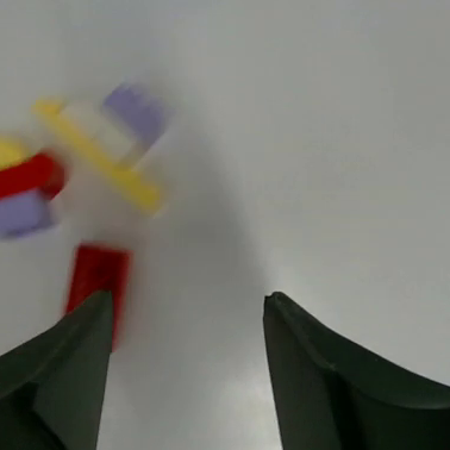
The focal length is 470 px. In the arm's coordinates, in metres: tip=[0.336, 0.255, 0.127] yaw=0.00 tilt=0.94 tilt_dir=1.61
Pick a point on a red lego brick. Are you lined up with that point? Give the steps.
Red lego brick: at (101, 267)
Where the gripper would land if it went straight down: (204, 289)
Error right in the picture ≈ -0.059 m
Error up in the picture ≈ 0.014 m
Picture right, in the arm's axes = (cos(yaw), sin(yaw)) = (cos(0.00), sin(0.00)) = (1.000, 0.000)
Picture up, in the arm's axes = (-sin(yaw), cos(yaw)) = (0.000, 1.000)
Move = error right · picture right + error up · picture up = -0.059 · (1.000, 0.000) + 0.014 · (0.000, 1.000) = (-0.059, 0.014) m
New position = tip + move = (0.336, 0.255) + (-0.059, 0.014) = (0.277, 0.269) m
Distance to move = √((-0.059)² + 0.014²) = 0.061 m
Lined up (within 0.02 m)? 0.061 ≥ 0.02, so no
